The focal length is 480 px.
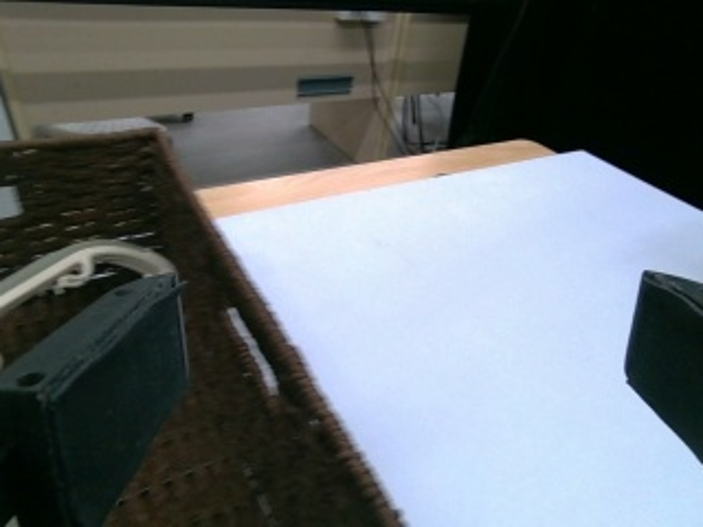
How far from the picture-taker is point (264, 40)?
142.9cm

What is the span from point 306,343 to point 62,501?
28.6cm

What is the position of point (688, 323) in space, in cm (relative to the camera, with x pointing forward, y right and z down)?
(7.7, 5.6, 1.0)

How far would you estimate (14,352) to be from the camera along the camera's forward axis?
0.303 metres

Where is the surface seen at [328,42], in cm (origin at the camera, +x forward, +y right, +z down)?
(152.6, -7.3, -70.9)

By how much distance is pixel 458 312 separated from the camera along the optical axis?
15.49 inches

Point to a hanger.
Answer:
(12, 301)

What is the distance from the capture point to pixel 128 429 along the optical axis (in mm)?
75

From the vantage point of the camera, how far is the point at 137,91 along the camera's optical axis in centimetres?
133.7

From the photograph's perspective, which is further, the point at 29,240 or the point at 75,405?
the point at 29,240

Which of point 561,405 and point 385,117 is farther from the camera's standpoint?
point 385,117

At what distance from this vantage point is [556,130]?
1.386 metres

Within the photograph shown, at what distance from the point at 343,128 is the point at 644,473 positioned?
6.100ft

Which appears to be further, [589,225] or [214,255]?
[589,225]

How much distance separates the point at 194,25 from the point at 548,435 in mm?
1388

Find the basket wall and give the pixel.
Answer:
(258, 363)

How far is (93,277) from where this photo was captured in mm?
358

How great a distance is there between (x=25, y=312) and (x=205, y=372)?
0.464 feet

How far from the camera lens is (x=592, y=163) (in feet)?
2.257
